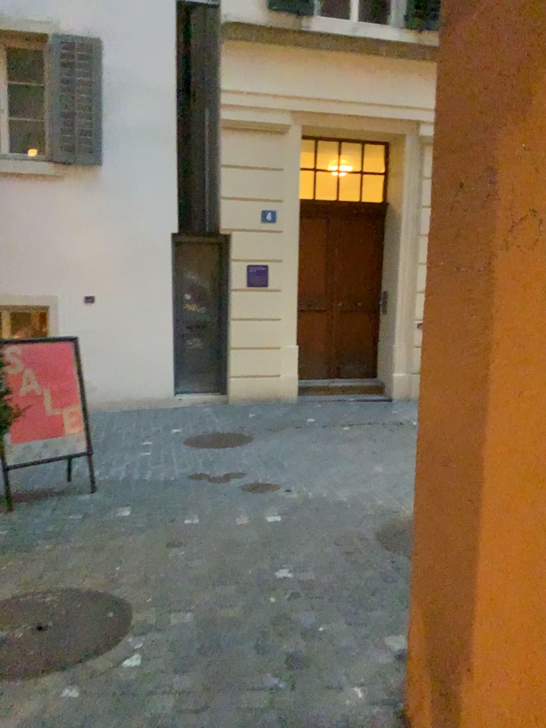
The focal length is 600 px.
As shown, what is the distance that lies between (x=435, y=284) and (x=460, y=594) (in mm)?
788

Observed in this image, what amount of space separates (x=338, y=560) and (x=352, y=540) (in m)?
0.28

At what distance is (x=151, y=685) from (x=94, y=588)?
33.0 inches

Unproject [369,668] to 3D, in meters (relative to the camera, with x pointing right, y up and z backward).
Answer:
(0.35, -1.12, -2.17)

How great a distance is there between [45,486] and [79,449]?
0.35 metres

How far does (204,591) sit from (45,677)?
0.81m

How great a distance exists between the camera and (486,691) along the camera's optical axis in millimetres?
1305

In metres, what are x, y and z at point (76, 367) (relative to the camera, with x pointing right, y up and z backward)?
(-1.47, -0.08, -4.55)

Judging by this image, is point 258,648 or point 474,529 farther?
point 258,648

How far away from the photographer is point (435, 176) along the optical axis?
162cm

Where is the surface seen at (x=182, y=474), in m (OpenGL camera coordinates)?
(-0.70, -0.92, -4.68)

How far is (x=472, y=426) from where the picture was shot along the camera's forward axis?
1.40 metres

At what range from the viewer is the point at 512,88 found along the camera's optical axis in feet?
4.02

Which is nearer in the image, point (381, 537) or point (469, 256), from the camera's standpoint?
point (469, 256)

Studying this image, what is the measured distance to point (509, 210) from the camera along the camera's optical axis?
1.24m

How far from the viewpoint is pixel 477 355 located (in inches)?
53.9

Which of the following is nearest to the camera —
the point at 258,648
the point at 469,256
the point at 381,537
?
the point at 469,256

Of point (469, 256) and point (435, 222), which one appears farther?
point (435, 222)

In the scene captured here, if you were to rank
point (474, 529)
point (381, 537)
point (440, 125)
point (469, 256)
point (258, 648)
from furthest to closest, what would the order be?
point (381, 537), point (258, 648), point (440, 125), point (469, 256), point (474, 529)

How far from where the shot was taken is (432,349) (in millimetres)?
1649

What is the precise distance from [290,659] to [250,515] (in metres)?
1.58

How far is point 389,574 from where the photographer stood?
2932mm

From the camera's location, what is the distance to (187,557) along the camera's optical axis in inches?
123
